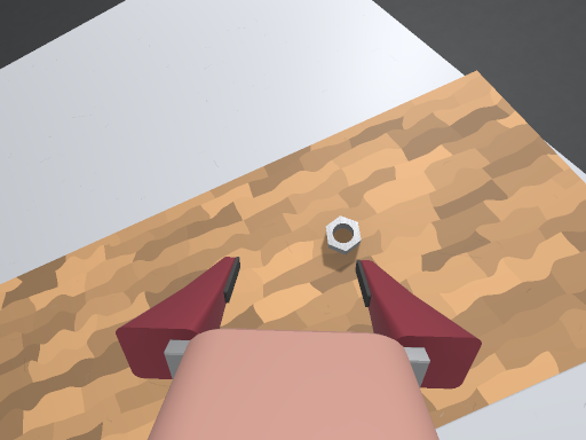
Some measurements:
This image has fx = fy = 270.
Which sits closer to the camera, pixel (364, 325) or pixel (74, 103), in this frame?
pixel (364, 325)
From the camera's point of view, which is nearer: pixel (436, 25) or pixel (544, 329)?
pixel (544, 329)
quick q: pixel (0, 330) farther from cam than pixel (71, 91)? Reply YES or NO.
NO
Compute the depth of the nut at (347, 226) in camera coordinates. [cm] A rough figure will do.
about 22 centimeters
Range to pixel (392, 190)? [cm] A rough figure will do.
about 24 centimeters
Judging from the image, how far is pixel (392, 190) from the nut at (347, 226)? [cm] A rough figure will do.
about 5 centimeters
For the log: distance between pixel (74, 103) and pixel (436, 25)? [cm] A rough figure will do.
about 180 centimeters
